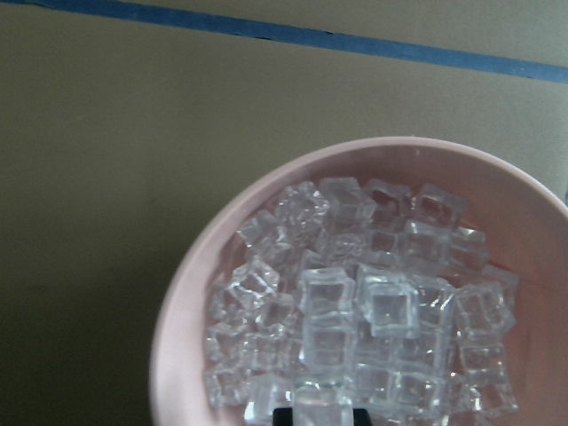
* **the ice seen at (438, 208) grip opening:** 18 millimeters.
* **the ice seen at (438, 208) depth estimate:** 211 millimeters.
